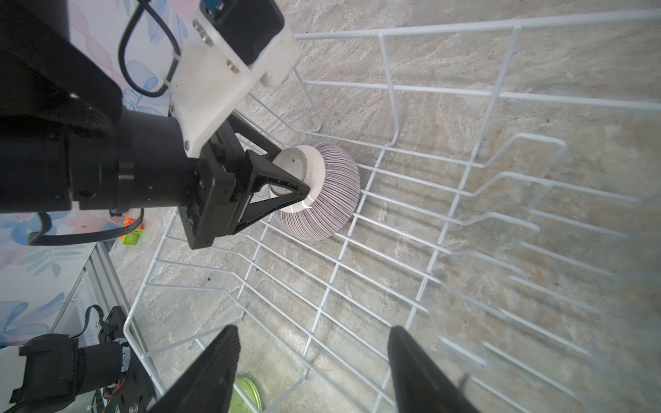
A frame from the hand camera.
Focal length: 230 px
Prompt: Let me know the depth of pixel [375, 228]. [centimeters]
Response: 25.9 centimeters.

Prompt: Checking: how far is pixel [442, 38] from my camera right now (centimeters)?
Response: 27.4 centimeters.

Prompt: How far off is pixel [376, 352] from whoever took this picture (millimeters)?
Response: 225 millimeters.

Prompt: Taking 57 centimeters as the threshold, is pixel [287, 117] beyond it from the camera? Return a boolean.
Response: False

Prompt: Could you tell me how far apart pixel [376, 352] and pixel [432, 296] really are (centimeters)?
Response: 7.4 centimeters.

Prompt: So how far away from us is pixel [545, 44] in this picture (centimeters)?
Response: 22.4 centimeters.

